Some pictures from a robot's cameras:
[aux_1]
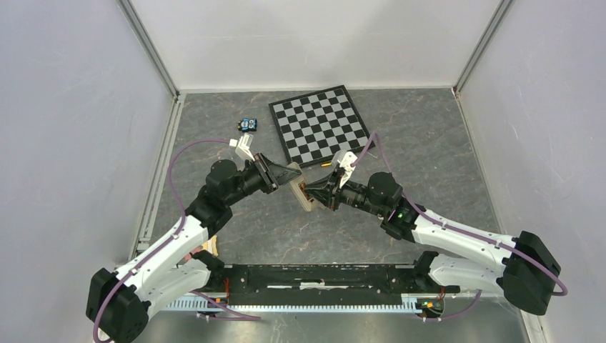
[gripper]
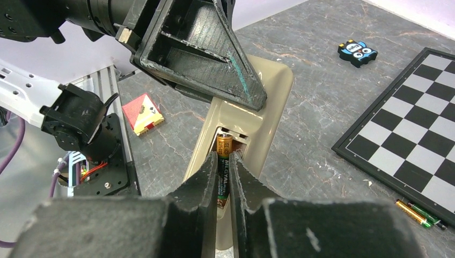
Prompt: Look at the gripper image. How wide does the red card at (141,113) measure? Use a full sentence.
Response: In reality, the red card at (141,113) is 6.6 centimeters wide.

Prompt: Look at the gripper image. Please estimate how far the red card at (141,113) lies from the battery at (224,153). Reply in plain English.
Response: Straight-line distance, the red card at (141,113) to the battery at (224,153): 39.6 centimeters.

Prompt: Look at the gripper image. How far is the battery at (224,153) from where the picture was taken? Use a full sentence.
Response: The distance between the lens and the battery at (224,153) is 14.3 centimeters.

